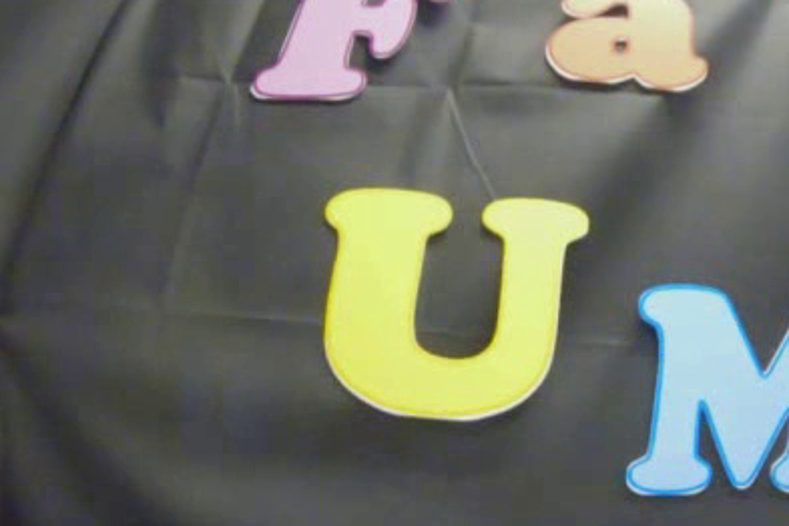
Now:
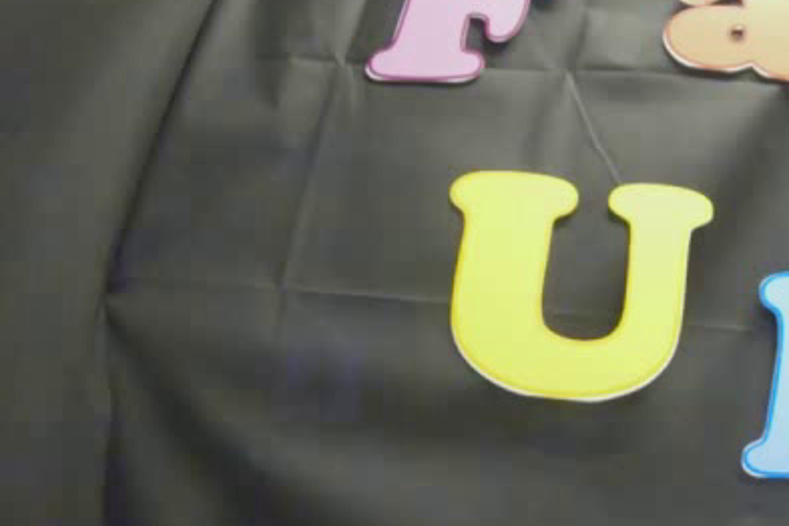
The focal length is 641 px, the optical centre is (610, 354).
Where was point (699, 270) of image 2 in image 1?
[576, 284]
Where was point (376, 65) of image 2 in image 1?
[261, 83]
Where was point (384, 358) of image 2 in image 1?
[261, 378]
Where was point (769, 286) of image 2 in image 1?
[650, 299]
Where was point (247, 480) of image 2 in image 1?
[132, 503]
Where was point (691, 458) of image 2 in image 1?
[573, 476]
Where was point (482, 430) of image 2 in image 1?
[358, 450]
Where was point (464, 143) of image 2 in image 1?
[343, 160]
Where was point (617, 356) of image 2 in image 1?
[491, 374]
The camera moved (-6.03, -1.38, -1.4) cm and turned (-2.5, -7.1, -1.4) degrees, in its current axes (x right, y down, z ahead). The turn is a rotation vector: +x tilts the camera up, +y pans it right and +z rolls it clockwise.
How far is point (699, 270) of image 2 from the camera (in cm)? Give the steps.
Match in image 1: (576, 284)
Lens distortion: too large to triangulate
Depth by eye ≈ 87.8 cm
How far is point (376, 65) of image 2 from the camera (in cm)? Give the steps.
Match in image 1: (261, 83)
Lens distortion: too large to triangulate
Depth by eye ≈ 85.4 cm
